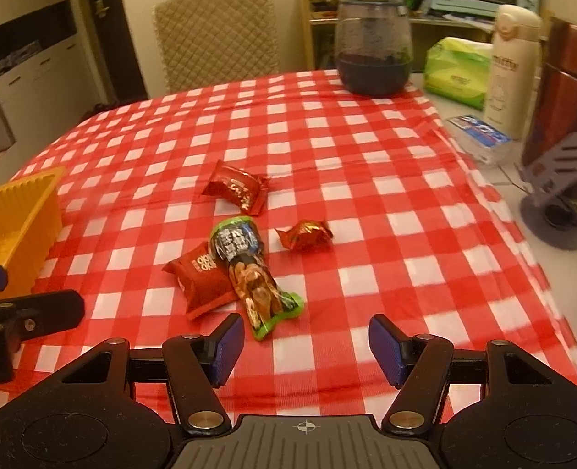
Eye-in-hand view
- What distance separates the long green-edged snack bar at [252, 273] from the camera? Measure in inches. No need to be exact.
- 10 inches
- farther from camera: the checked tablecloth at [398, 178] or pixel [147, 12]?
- Pixel [147, 12]
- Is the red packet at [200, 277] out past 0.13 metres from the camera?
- Yes
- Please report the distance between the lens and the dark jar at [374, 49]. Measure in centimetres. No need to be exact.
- 45 centimetres
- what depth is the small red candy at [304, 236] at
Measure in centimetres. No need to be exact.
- 28 centimetres
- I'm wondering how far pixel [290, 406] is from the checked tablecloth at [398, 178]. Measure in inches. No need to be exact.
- 10 inches
